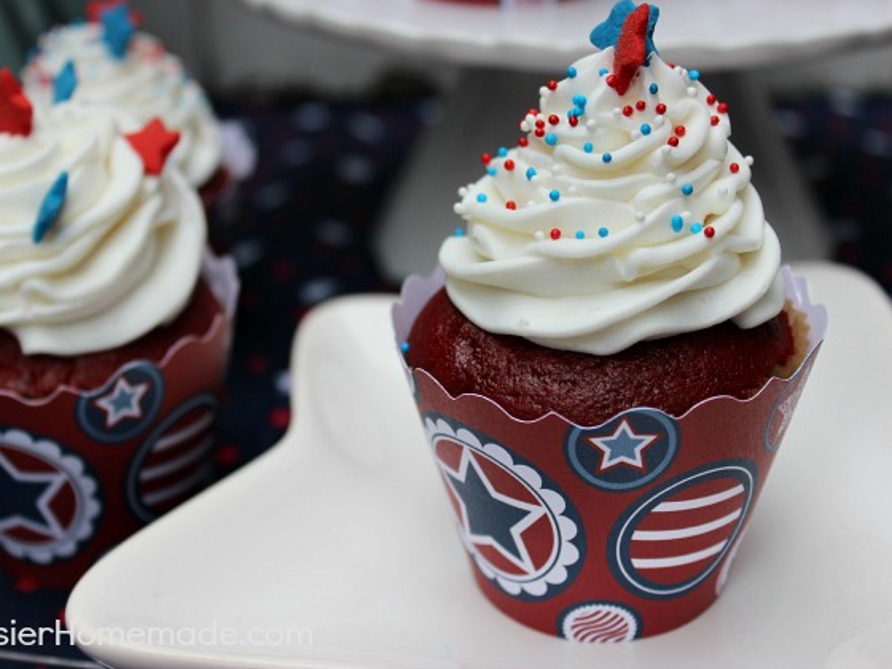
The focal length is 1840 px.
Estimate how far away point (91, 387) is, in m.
0.350
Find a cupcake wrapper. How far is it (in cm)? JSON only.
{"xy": [604, 494], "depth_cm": 30.4}
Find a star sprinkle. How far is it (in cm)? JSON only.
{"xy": [631, 48], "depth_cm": 29.5}
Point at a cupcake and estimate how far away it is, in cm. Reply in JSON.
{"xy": [610, 349], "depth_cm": 29.6}
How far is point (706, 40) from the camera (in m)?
0.384
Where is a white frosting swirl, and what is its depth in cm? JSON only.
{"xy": [615, 220], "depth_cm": 29.9}
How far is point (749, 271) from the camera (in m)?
0.301
